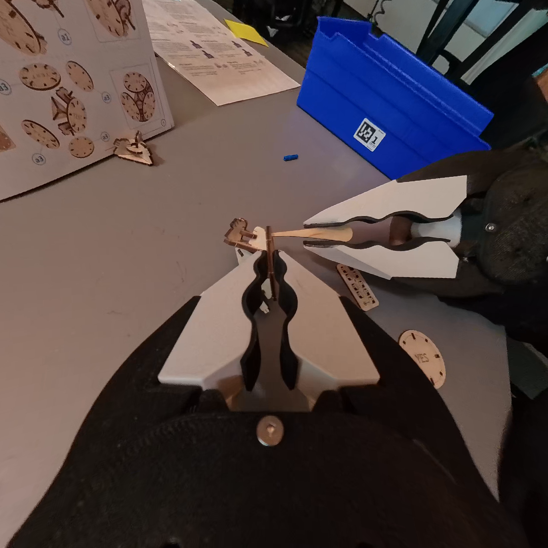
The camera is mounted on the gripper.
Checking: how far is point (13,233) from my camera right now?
approx. 15.3 centimetres
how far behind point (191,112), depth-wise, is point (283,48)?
approx. 210.6 centimetres
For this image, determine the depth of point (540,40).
approx. 119.8 centimetres
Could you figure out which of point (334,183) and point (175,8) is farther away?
point (175,8)
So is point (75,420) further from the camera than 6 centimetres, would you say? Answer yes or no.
yes
